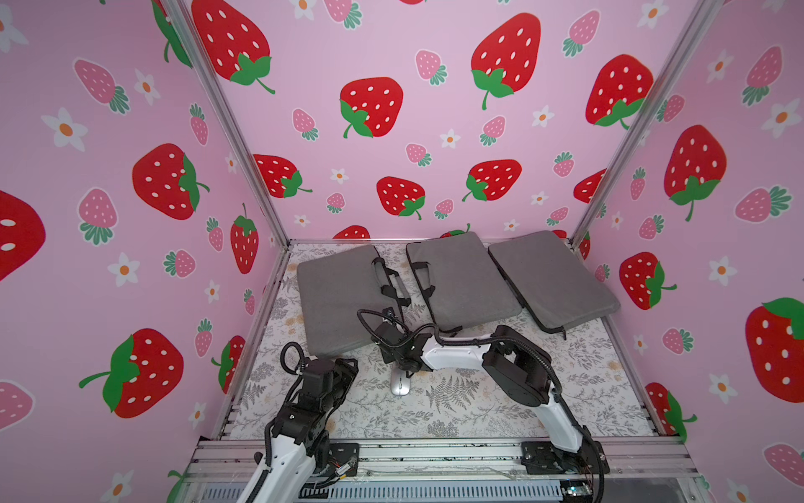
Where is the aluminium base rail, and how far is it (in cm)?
(627, 466), 73.9 cm
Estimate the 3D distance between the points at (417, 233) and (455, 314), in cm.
41.2
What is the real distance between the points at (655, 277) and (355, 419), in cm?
92.1
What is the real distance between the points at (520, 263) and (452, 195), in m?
0.36
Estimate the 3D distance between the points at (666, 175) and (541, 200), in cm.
37.5
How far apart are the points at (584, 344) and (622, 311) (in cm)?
18.9
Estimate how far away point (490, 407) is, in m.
0.83
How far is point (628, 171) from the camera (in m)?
0.98
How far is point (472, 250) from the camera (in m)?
1.18
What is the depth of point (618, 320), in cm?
101.5
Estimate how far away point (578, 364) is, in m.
0.91
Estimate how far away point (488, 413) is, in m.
0.83
